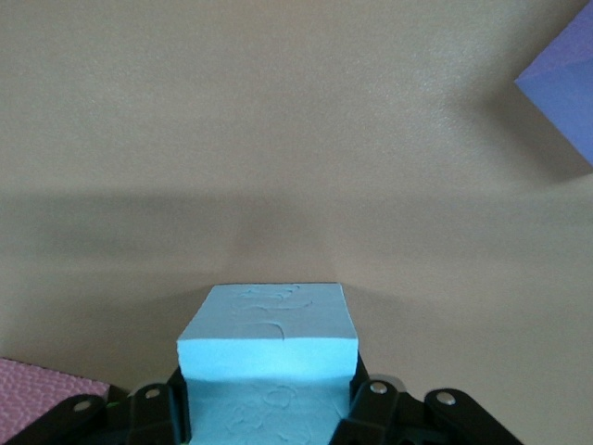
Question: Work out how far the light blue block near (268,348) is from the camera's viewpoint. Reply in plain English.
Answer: Measured from the camera, the light blue block near (268,348) is 11.4 cm away.

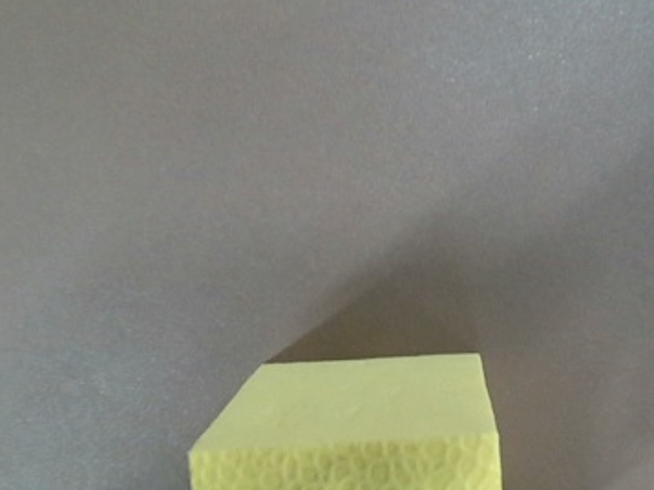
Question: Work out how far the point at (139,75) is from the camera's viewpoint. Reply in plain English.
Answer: Measured from the camera, the point at (139,75) is 19.6 cm away.

